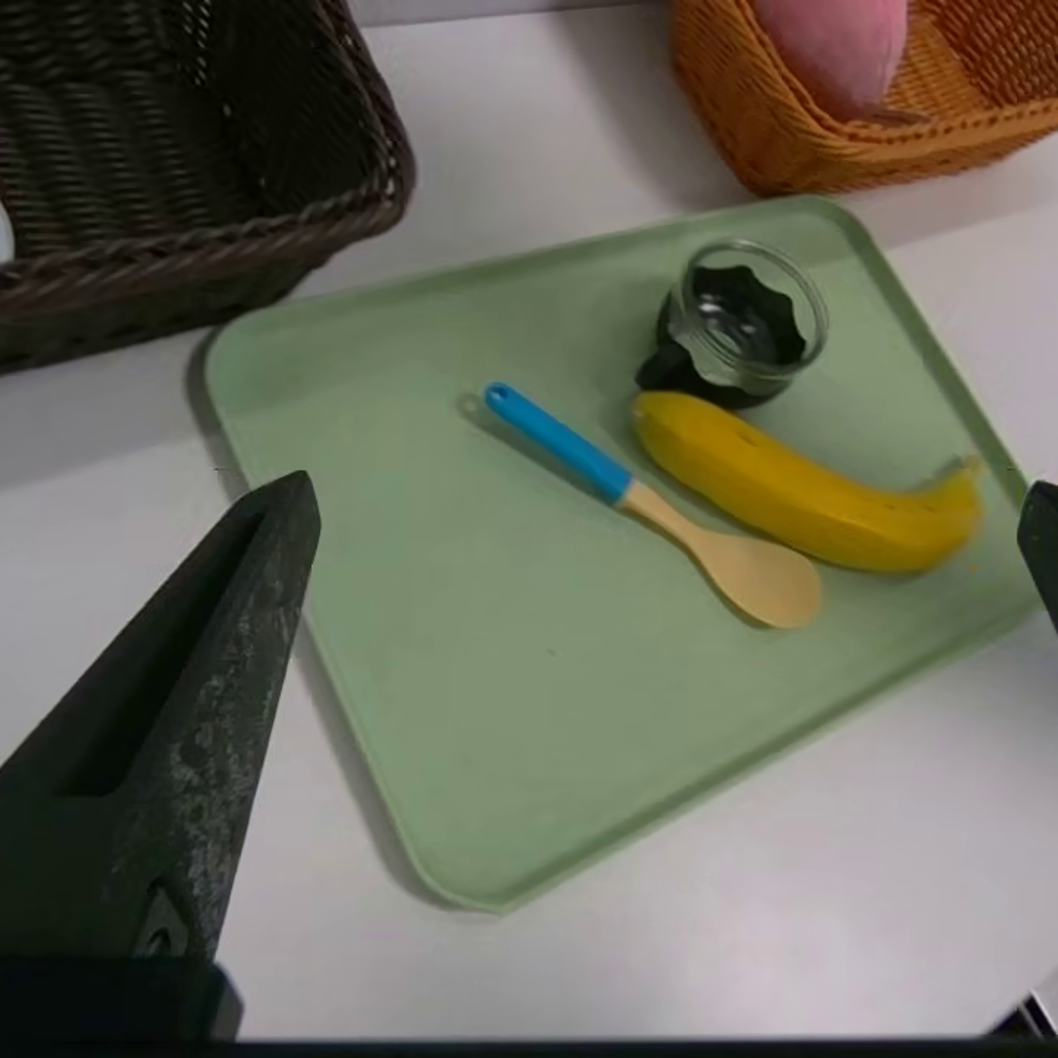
Operator: With fingers that open to 20 inches, is the green tray at (565, 695) too wide for the gripper to close around it? Reply YES or NO.
Robot: NO
Operator: Compared with the blue handle at (512, 406), is the green tray at (565, 695) down or up in the picture?
Robot: down
Operator: The blue handle at (512, 406) won't move. To reach it, does the spoon at (760, 575) go up or down in the image?
Robot: up
Operator: In this photo, with respect to the blue handle at (512, 406), does the spoon at (760, 575) appear left or right?
Robot: right
Operator: In the picture, would the green tray at (565, 695) be moved right or left to get to the spoon at (760, 575)?
Robot: right
